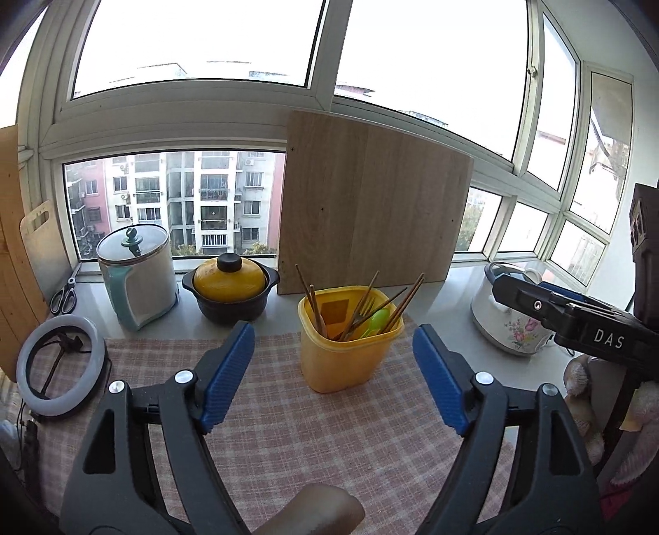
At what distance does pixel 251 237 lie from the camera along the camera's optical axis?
25.55 inches

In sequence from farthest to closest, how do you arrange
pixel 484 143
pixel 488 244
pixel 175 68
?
pixel 488 244 > pixel 484 143 > pixel 175 68

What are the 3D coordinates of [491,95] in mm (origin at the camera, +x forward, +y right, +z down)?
(661, 606, -620)

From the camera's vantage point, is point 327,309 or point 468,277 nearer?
point 327,309

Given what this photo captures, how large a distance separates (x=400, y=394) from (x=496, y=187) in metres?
0.821

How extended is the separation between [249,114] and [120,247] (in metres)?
0.368

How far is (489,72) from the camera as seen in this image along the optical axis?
607 millimetres

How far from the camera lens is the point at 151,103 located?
0.341 meters

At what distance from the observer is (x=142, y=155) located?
0.434 m

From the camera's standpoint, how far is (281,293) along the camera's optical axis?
0.593 meters

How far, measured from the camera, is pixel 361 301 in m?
0.411

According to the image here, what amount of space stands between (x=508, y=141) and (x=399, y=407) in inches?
42.05

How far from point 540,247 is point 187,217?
191.2 cm

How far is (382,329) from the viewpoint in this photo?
0.372 metres

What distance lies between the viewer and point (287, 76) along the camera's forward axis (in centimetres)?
43.8

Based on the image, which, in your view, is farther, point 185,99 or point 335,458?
point 185,99

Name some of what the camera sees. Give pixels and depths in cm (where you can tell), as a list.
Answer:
- yellow plastic holder (344, 350): 30.2 cm
- wooden board (371, 206): 58.7 cm
- yellow-lidded black pot (231, 288): 43.7 cm
- flowered rice cooker (507, 321): 47.7 cm
- ring light (62, 366)
- white kettle (138, 276): 35.5 cm

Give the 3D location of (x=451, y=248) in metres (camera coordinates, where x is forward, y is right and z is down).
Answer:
(0.750, 0.386, -0.038)
